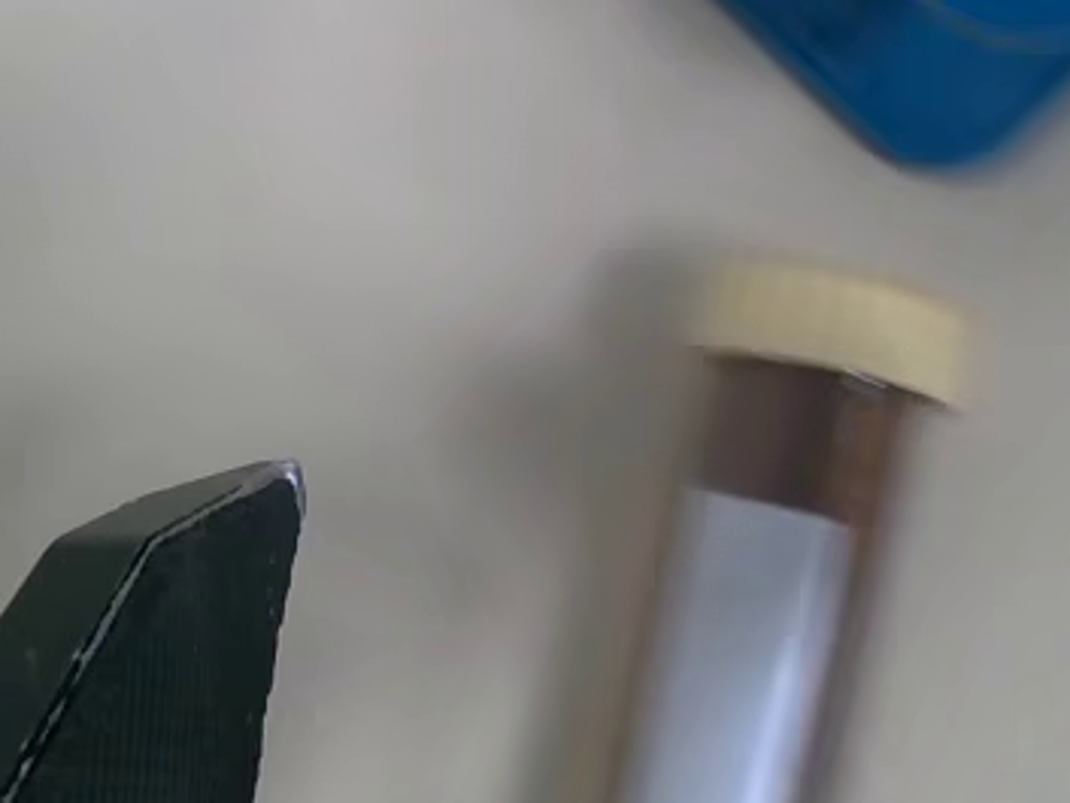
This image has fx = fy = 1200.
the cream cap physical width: 12 mm
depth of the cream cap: 147 mm
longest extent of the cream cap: 33 mm
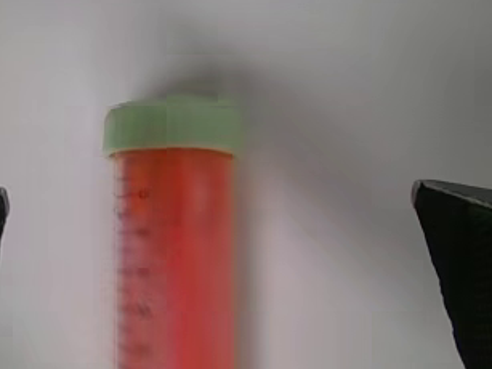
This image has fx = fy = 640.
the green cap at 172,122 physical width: 12 mm
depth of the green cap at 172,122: 151 mm
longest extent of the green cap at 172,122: 34 mm
